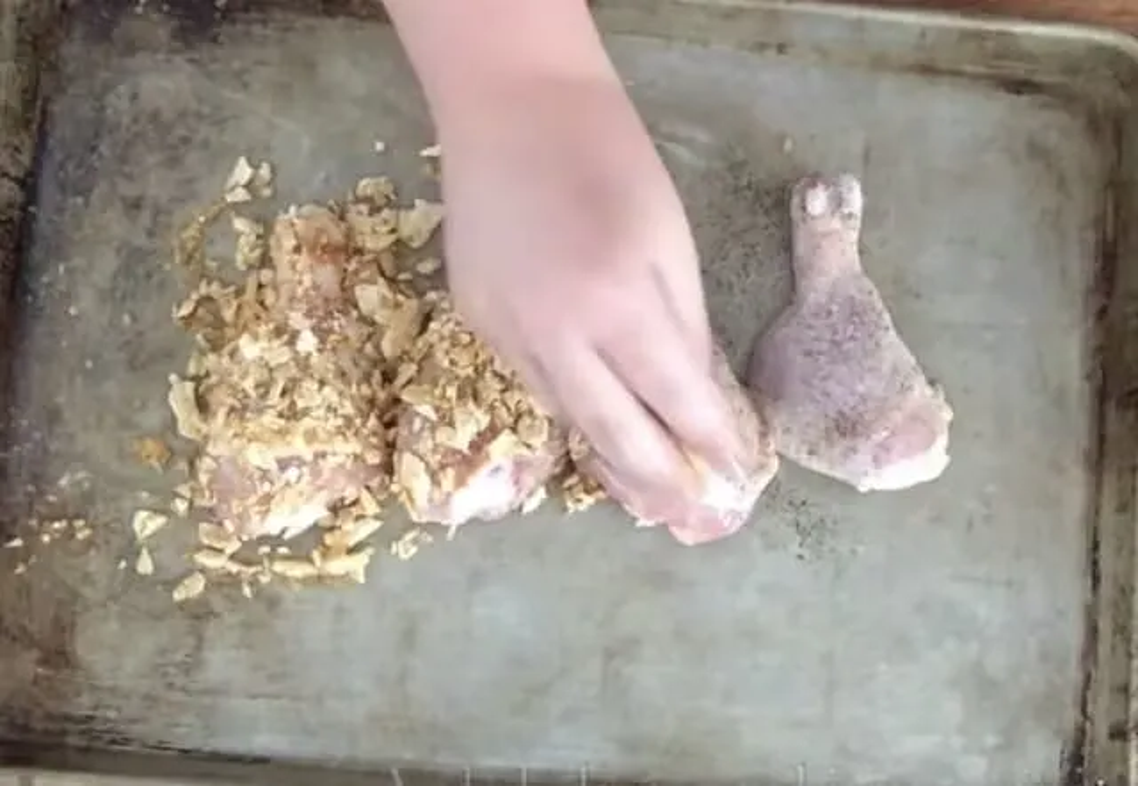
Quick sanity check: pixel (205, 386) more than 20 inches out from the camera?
yes

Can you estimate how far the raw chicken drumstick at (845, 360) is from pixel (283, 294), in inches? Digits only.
8.9

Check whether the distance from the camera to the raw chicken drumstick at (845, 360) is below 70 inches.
yes

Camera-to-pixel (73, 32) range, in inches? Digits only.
43.3

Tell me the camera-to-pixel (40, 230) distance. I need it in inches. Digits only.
42.8

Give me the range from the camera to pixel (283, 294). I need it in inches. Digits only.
41.6

